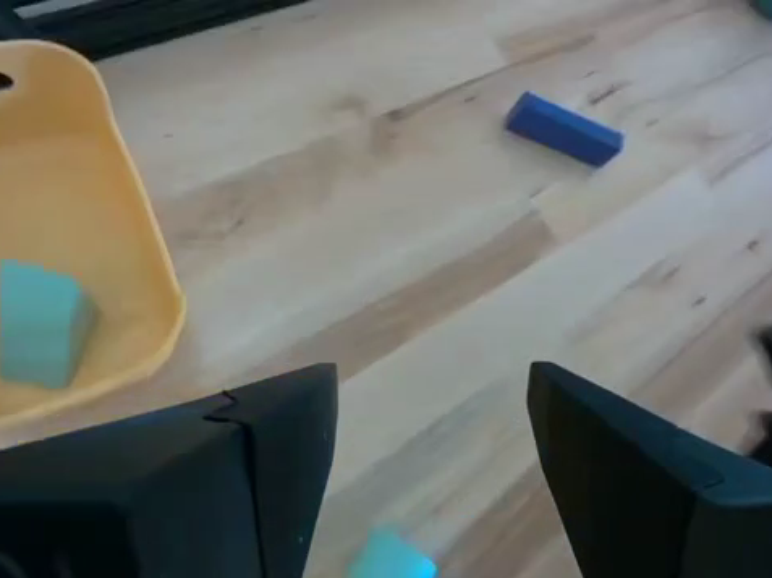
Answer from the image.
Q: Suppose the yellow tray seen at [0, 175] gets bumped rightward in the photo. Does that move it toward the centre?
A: yes
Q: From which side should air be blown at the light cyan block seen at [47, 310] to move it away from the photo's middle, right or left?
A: right
